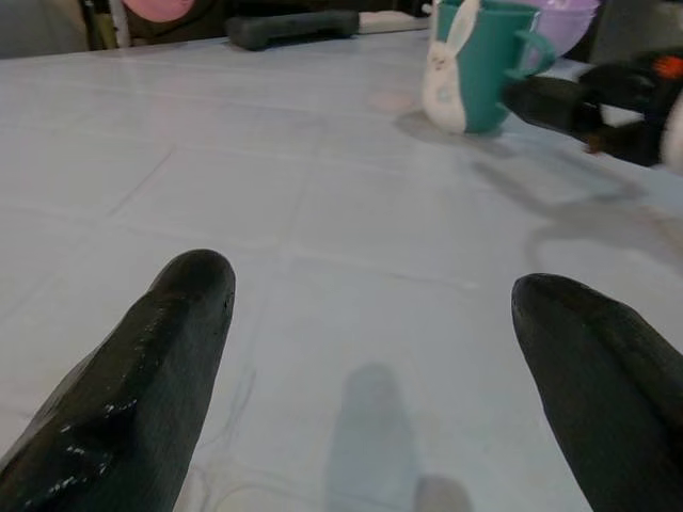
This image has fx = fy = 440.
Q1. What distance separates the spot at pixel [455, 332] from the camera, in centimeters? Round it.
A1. That's 19 cm.

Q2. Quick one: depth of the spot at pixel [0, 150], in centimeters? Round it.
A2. I'd estimate 32 cm.

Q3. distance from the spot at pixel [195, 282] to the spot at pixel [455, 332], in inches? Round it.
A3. Roughly 5 in.

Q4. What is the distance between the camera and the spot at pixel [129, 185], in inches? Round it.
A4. Depth: 11 in.

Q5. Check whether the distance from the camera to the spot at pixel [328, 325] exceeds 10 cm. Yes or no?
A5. Yes

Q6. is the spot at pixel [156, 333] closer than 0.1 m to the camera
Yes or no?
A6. Yes

